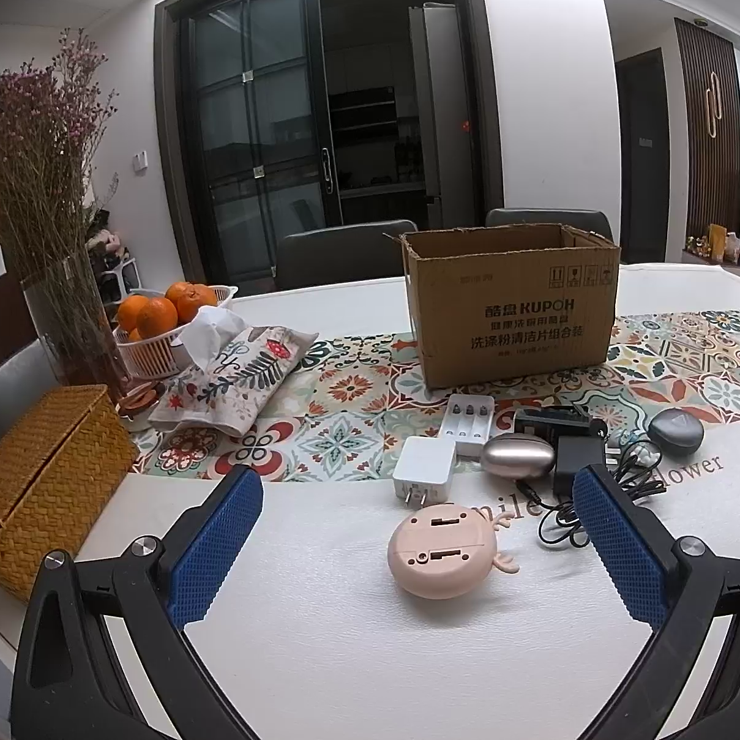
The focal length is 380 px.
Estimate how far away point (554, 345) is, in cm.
40.5
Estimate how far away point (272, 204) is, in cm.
157.1
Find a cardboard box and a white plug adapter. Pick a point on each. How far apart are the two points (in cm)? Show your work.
Cardboard box: at (501, 302), depth ~ 37.0 cm
White plug adapter: at (423, 470), depth ~ 28.8 cm
Gap across the image ~ 16.6 cm
Depth gap = 37.0 - 28.8 = 8.2 cm
Straight-line distance = sqrt(gap across the image**2 + depth gap**2) = sqrt(16.6**2 + 8.2**2) = 18.5 cm
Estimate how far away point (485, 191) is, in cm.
152.7
